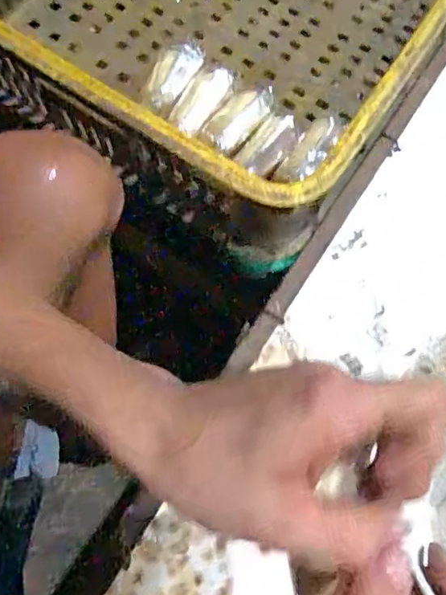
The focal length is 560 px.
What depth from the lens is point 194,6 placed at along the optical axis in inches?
23.02

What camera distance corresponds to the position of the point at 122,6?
57.3 centimetres

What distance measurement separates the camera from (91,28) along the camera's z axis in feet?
1.898

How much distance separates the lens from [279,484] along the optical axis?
0.727 feet

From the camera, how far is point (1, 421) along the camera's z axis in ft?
1.315

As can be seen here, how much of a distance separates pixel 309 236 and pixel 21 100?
307 mm

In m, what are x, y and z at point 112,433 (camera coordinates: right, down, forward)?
(-0.043, 0.051, 0.237)

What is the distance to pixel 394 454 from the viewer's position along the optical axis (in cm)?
21.8

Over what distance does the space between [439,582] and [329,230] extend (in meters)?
0.291

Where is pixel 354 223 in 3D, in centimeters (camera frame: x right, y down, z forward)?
(12.1, -7.0, 49.3)

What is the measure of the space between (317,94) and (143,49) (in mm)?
189

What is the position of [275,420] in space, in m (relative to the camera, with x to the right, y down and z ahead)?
(0.021, 0.044, 0.221)

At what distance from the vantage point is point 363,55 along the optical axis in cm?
57.4

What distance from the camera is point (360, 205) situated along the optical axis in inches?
19.71

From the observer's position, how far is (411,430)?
21.5 cm

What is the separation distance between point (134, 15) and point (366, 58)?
10.24 inches
